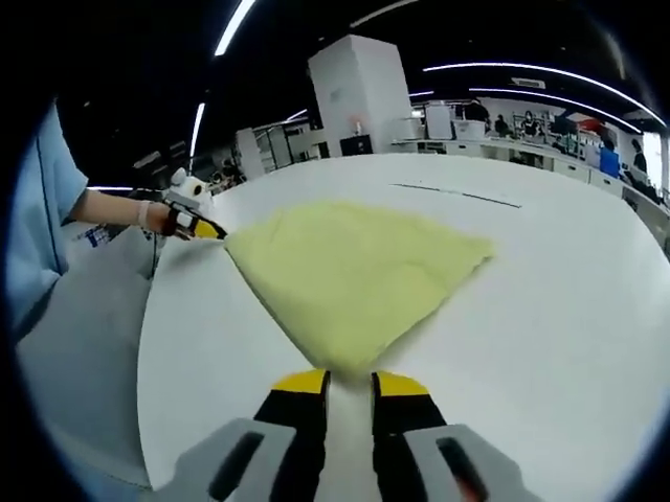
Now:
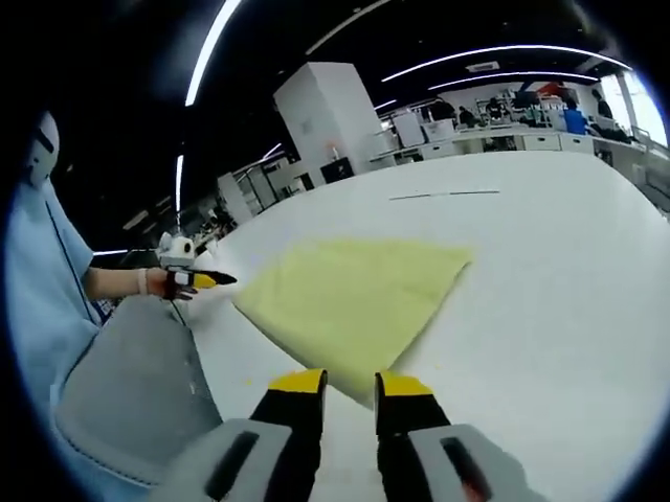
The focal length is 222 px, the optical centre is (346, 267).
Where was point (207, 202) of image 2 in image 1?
[222, 152]
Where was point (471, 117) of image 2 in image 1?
[505, 128]
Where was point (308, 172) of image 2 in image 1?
[327, 141]
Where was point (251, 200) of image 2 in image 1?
[267, 158]
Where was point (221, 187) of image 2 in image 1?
[239, 141]
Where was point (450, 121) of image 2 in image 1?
[482, 125]
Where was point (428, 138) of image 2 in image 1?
[456, 135]
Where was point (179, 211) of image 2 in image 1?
[192, 157]
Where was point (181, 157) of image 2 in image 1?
[203, 105]
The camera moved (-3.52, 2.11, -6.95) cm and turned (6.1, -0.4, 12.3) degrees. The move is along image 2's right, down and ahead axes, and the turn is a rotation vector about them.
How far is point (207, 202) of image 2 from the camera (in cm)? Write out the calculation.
Same point in image 1: (222, 152)
Lens distortion: too large to triangulate
Depth by eye ≈ 489.6 cm
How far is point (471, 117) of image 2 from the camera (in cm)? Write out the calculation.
Same point in image 1: (505, 128)
Lens distortion: too large to triangulate
Depth by eye ≈ 358.6 cm
